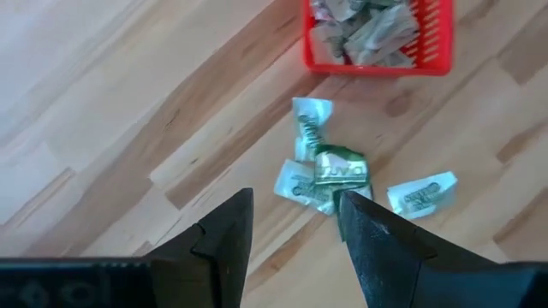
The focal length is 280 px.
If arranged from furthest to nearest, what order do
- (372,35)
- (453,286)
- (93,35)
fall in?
(93,35), (372,35), (453,286)

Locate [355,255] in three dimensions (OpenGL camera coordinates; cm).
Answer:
(2.7, -3.4, -9.5)

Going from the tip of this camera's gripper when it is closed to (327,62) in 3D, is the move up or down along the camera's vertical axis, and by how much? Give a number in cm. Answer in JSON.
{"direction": "up", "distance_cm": 10.0}

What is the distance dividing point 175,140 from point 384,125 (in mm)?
200

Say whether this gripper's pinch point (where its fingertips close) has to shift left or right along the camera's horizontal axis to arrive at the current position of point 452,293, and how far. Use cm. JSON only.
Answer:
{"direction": "right", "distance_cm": 2.3}

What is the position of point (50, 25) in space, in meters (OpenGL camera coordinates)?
(-0.210, 0.122, -0.255)

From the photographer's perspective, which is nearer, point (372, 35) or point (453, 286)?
point (453, 286)

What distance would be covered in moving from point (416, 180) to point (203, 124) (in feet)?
0.69

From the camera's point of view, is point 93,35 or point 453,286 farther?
point 93,35

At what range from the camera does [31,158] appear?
0.25 metres

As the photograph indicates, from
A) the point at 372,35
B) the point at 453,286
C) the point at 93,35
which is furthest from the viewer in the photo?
the point at 93,35

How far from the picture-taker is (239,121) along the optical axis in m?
0.26

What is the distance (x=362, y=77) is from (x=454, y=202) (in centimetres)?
15.1

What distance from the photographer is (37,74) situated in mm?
254

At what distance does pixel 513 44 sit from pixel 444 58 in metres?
0.12

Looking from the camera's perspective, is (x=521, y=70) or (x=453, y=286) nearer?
(x=453, y=286)

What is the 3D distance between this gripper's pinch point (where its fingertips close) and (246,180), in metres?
0.16

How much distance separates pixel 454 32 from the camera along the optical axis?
26.9 cm

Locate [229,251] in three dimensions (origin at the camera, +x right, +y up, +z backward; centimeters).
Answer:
(-1.2, -2.5, -7.1)

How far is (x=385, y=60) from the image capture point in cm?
24.4

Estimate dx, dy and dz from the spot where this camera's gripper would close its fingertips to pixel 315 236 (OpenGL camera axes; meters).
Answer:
(0.027, -0.057, -0.153)

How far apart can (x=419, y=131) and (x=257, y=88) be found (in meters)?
0.16

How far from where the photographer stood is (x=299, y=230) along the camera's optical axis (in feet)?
0.86

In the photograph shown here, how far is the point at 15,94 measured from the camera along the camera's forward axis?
253mm

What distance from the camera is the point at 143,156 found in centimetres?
25.8

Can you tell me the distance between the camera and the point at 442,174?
259mm

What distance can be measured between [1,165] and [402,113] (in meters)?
0.38
